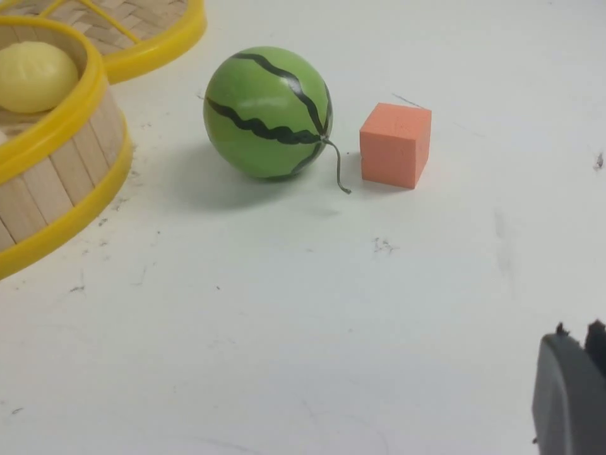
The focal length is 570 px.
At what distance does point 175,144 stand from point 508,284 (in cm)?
24.6

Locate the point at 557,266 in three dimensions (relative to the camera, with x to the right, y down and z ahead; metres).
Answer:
(0.129, 0.020, 0.282)

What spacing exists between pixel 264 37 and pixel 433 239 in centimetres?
30.5

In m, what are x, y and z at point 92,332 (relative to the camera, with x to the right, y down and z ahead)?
(-0.102, 0.051, 0.288)

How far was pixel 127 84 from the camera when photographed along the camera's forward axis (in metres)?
0.487

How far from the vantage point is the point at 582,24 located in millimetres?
487

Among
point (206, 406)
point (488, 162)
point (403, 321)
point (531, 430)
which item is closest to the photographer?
point (531, 430)

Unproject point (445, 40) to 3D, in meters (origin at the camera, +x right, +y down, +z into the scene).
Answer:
(0.123, -0.161, 0.490)

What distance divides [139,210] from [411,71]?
23.9 centimetres

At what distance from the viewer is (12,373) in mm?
276

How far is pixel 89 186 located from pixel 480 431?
0.832ft

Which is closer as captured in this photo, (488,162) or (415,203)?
(415,203)

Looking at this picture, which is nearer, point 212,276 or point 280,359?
point 280,359

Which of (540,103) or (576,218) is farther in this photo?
(540,103)

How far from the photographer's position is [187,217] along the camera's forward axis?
347mm

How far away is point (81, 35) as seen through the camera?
0.400 metres

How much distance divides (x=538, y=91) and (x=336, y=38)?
189 millimetres

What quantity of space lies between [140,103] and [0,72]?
95mm

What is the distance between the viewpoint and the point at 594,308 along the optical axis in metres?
0.260

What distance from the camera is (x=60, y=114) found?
32.0cm

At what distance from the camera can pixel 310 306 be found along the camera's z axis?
28.3 cm

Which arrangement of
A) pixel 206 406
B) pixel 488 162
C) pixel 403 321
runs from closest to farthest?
pixel 206 406 → pixel 403 321 → pixel 488 162

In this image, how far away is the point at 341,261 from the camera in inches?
11.98
